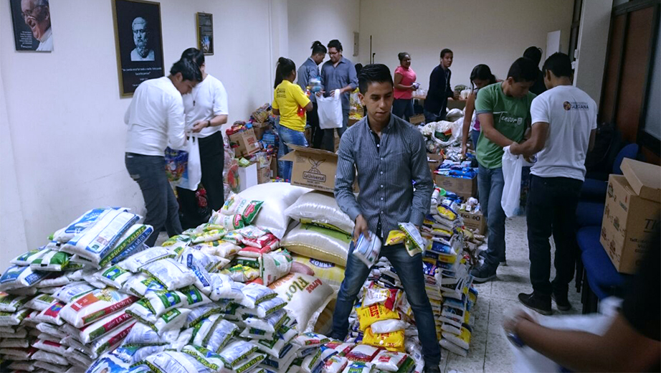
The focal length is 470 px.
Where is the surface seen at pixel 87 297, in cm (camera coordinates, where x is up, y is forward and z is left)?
(-45, 191, 98)

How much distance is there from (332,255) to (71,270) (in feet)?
4.79

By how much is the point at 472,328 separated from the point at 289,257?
1195 mm

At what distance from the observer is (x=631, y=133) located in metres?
4.20

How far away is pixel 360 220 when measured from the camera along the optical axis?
87.6 inches

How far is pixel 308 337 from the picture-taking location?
2223 mm

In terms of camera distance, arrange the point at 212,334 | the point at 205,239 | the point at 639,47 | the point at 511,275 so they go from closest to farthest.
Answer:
the point at 212,334 < the point at 205,239 < the point at 511,275 < the point at 639,47

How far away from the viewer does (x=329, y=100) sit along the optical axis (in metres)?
5.88

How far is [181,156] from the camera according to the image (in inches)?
145

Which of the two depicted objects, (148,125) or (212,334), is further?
(148,125)

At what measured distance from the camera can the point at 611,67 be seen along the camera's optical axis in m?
5.03

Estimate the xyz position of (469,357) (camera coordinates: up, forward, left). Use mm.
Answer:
(-939, 2588, -766)

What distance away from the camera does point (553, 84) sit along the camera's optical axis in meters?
2.85

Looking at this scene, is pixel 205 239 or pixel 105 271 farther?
pixel 205 239

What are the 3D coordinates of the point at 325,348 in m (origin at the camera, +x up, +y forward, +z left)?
(-0.83, 2.39, 0.02)

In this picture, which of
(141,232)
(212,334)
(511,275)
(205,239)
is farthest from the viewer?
(511,275)

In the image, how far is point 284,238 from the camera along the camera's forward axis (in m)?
3.12

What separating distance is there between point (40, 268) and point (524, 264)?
10.7 ft

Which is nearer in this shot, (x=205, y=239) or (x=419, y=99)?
(x=205, y=239)

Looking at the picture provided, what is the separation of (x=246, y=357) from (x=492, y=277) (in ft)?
7.13

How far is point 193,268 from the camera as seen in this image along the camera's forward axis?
2.10 meters

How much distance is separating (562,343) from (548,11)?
31.6 feet

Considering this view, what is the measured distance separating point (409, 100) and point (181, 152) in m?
4.62
